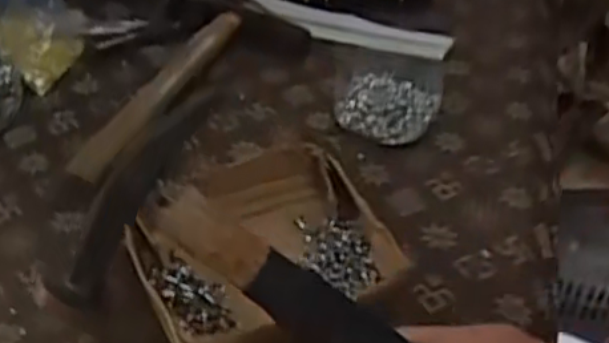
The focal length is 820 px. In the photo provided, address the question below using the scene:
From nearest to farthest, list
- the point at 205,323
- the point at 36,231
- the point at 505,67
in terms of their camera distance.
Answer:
the point at 205,323
the point at 36,231
the point at 505,67

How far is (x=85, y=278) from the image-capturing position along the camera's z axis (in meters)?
0.329

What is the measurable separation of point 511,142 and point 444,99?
5.8cm

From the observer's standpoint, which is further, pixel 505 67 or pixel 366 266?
pixel 505 67

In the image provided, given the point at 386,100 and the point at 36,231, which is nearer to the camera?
the point at 36,231

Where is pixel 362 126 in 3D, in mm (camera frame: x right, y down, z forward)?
(40, -31, 579)

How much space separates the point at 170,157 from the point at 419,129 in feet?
1.007

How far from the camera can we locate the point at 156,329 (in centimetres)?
46.2

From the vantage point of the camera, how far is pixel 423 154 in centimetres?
57.2

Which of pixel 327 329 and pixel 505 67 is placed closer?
pixel 327 329

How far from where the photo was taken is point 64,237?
20.20 inches

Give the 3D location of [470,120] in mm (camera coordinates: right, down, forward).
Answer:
(121, -37, 608)

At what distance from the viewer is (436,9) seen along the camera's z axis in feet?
2.400

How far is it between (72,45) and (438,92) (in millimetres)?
288

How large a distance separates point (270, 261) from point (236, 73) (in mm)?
310

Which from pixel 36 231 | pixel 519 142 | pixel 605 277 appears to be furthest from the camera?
pixel 605 277

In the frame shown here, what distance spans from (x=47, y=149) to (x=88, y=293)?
0.932 ft

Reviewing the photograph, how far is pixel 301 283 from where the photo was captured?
34.1 cm

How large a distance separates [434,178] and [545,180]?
0.086 m

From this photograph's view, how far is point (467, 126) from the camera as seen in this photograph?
60.4 cm

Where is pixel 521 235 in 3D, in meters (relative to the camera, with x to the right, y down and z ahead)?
(0.134, 0.040, 0.512)

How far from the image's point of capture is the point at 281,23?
0.675 m

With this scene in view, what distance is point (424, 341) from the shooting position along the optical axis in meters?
0.357
